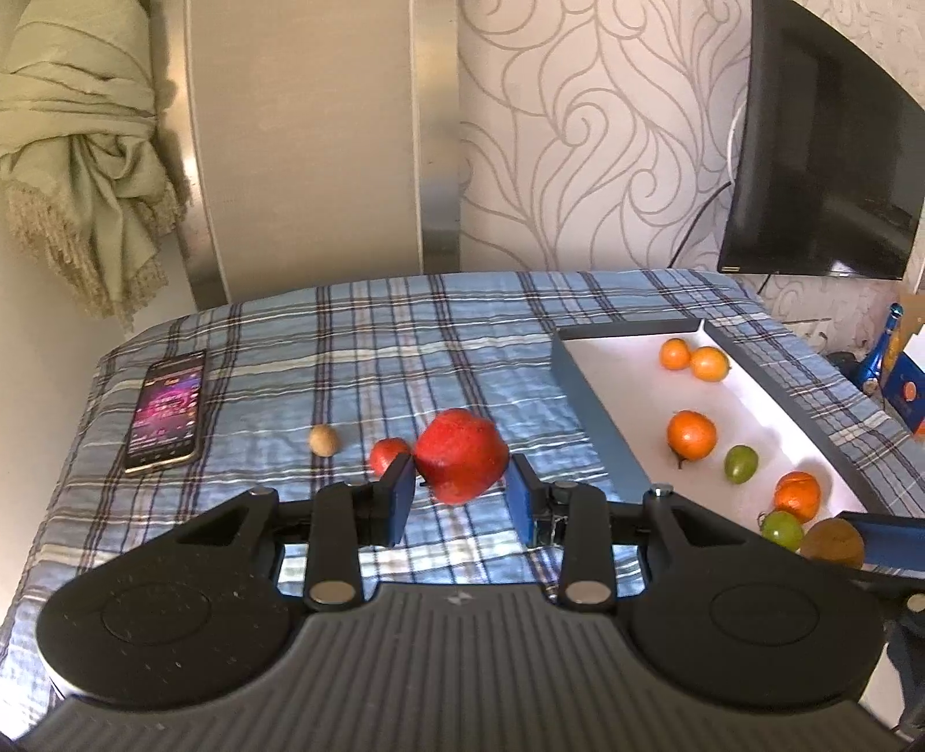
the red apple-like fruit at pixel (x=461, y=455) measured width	3.0 cm
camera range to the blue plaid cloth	40.3 cm
